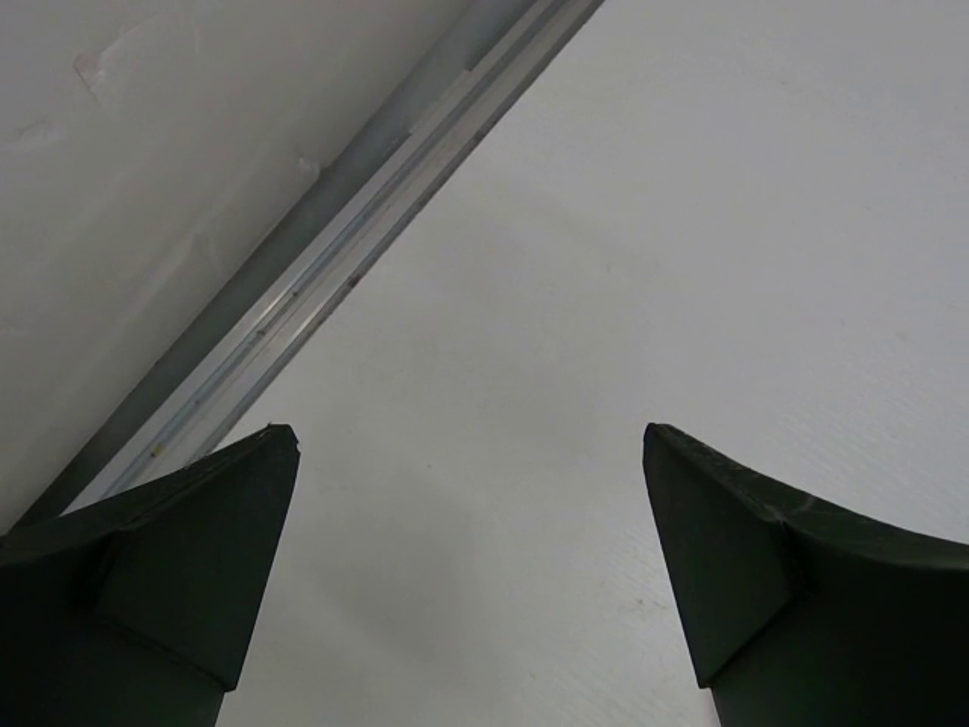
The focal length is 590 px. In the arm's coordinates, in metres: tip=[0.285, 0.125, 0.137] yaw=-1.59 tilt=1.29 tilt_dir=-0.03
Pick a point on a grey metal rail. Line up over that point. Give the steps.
Grey metal rail: pixel (348, 241)
Spot straight below the gripper: (469, 518)
Error right in the picture ≈ -0.071 m
Error up in the picture ≈ 0.162 m
Picture right, in the arm's axes = (cos(yaw), sin(yaw)) = (cos(-1.59), sin(-1.59)) = (-0.019, -1.000)
Picture up, in the arm's axes = (-sin(yaw), cos(yaw)) = (1.000, -0.019)
Move = error right × picture right + error up × picture up = -0.071 × (-0.019, -1.000) + 0.162 × (1.000, -0.019) = (0.163, 0.068) m
New position = tip + move = (0.285, 0.125) + (0.163, 0.068) = (0.448, 0.193) m
Length of the move = √(0.163² + 0.068²) = 0.177 m
Lined up before the move (within 0.02 m)? 0.177 ≥ 0.02, so no
